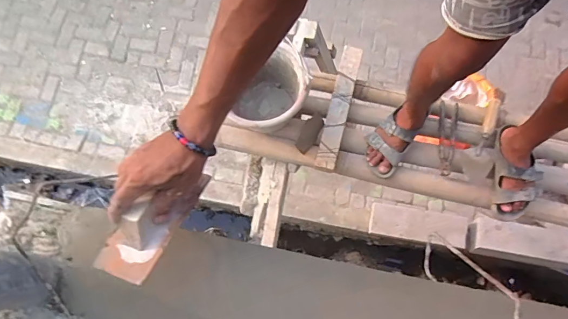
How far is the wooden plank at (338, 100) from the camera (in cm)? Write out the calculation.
Endpoints: (354, 47), (323, 169)
True size ~ 35.9 cm
Apparent size = sqrt((354 - 323)**2 + (169 - 47)**2) = 126 px
Focal length ~ 390 px
Depth = focal length * true size / apparent size = 390 * 35.9 / 126 = 111.1 cm
